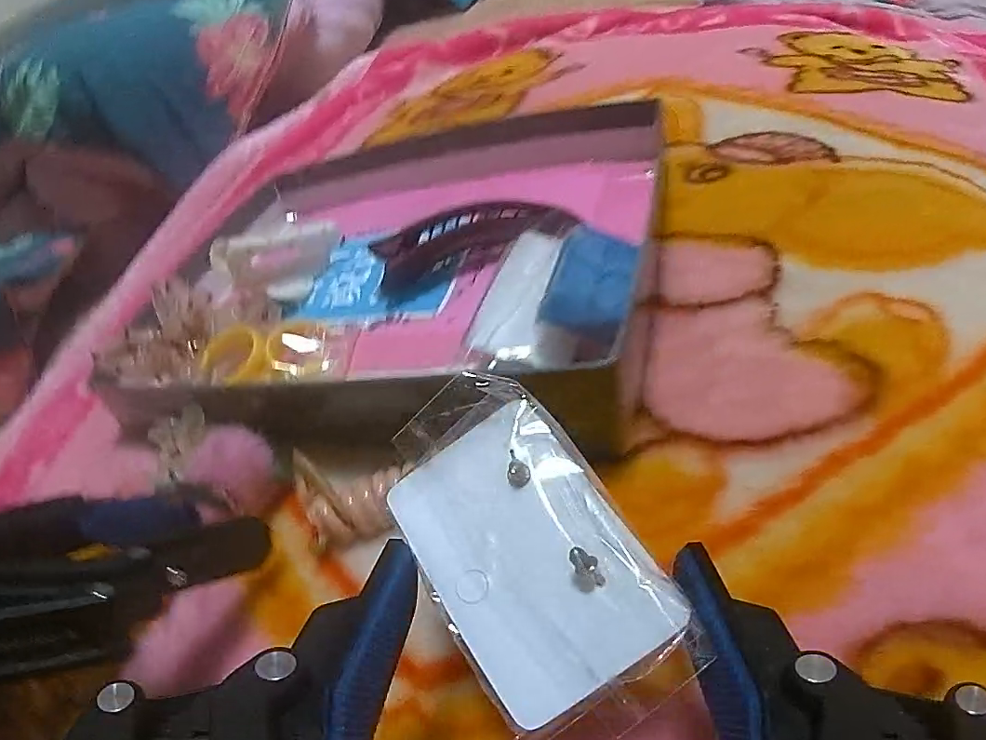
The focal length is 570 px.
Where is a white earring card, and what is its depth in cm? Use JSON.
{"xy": [562, 614], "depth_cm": 10.7}
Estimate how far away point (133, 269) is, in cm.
44.5
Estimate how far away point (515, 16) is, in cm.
83.2
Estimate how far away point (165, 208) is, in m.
0.536
